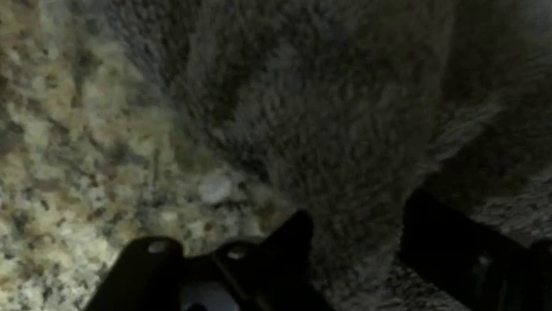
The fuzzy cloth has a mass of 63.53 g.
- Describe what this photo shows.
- A close, dim and slightly blurry view shows a dark grey fuzzy cloth, like a towel, lying over a speckled tan stone surface. Two black gripper fingers come in from the bottom of the photo, on either side of a fold of the cloth.
- For the spot at [41, 263] and the spot at [208, 51], whose distance to the camera is larger?
- the spot at [41, 263]
- How far does the towel @ [326, 54] sit from the spot at [208, 51], in cm?
- 3.1 centimeters
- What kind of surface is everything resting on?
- A speckled, granite-like surface
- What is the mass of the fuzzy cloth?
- The fuzzy cloth has a mass of 63.53 g.
- Tell me how far into the scene the towel @ [326, 54] sits, measured from the camera. Use cm.
- 13.2 centimeters
